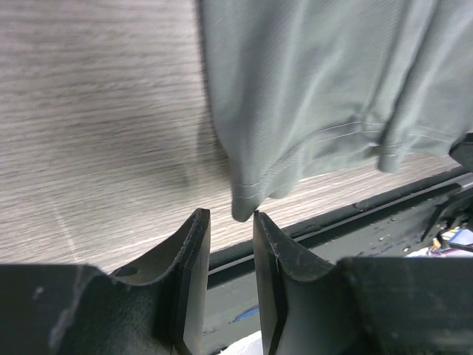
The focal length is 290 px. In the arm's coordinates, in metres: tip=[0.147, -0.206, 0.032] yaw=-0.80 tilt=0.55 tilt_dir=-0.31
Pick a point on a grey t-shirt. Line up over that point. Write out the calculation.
Grey t-shirt: pixel (324, 85)
Going straight down, the gripper lands at: (214, 193)
Error right in the image ~ 0.062 m
Error up in the image ~ 0.054 m
Image right, in the arm's axes = (cos(yaw), sin(yaw)) = (cos(-0.80), sin(-0.80)) = (0.697, -0.717)
Image up, in the arm's axes = (-sin(yaw), cos(yaw)) = (0.717, 0.697)
Move = error right * image right + error up * image up = 0.062 * (0.697, -0.717) + 0.054 * (0.717, 0.697) = (0.082, -0.007) m
Goal = tip + move = (0.147, -0.206) + (0.082, -0.007) = (0.229, -0.213) m
Distance to move = sqrt(0.082**2 + (-0.007)**2) = 0.082 m
Lined up before the move (within 0.02 m)? 0.082 >= 0.02, so no
